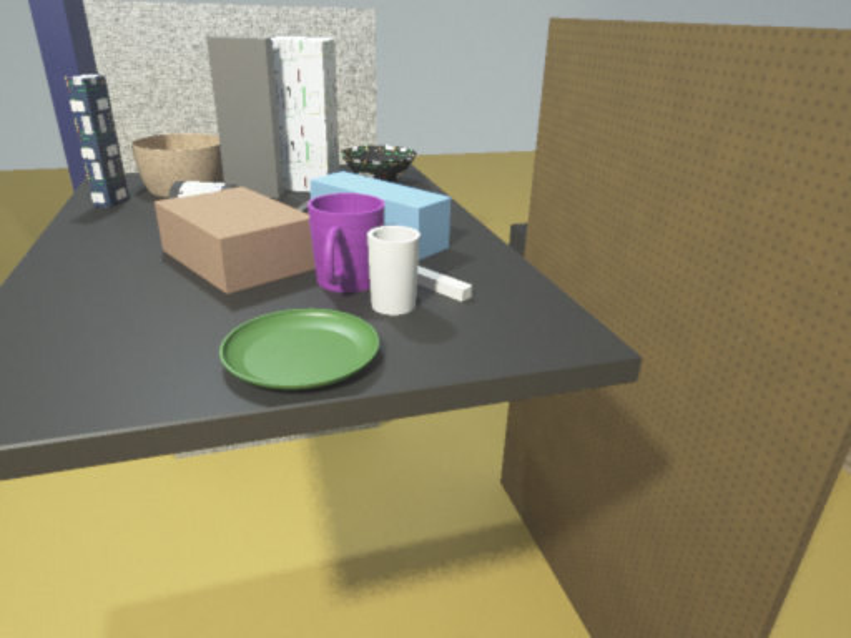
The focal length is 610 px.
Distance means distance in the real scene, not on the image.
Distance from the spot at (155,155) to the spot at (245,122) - 5.8 inches
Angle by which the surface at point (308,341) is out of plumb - 90 deg
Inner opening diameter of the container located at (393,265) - 1.7 inches
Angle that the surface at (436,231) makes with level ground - 90 deg
